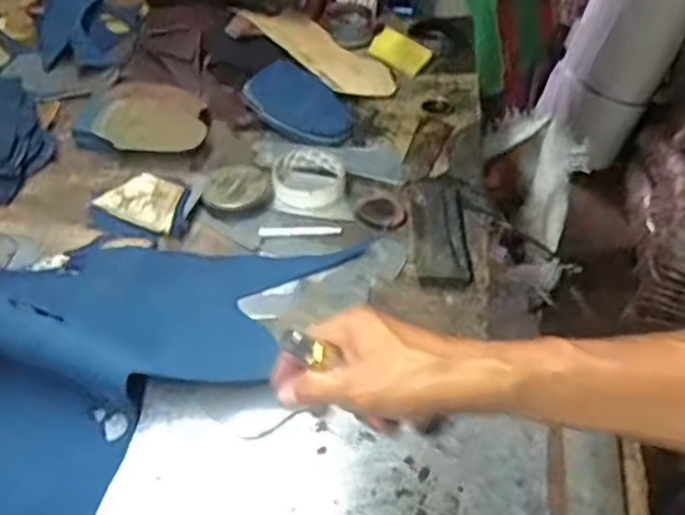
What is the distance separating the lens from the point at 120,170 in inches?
35.01

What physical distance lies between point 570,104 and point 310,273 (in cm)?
161.0

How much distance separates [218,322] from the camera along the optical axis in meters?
0.69

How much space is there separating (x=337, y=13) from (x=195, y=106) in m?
0.31

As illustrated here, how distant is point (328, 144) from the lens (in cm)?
94.0

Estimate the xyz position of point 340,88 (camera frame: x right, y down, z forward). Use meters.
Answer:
(-0.003, -0.235, 1.009)

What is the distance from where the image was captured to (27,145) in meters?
0.88

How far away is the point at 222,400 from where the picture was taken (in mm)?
618

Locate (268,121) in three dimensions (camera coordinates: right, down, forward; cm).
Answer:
(-9.8, -17.9, 95.3)

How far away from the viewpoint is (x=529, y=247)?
1.10 m

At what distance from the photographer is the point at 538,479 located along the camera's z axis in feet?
1.80

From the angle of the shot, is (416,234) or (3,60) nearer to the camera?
(416,234)

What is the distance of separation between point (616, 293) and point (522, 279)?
1.01 m

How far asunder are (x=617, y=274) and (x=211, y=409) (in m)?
1.60

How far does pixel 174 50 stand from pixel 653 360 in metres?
0.81

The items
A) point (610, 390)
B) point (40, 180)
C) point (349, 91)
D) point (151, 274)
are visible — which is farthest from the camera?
point (349, 91)

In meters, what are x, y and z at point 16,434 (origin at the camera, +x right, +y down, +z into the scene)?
(-0.263, 0.143, 0.584)

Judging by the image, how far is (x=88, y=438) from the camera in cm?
59.0

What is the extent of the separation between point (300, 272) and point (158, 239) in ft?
0.53

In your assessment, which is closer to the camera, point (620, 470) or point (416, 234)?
point (620, 470)

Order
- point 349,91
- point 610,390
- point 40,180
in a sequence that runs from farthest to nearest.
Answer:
point 349,91 → point 40,180 → point 610,390

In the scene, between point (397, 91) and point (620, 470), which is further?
point (397, 91)

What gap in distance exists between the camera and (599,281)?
195.7 centimetres
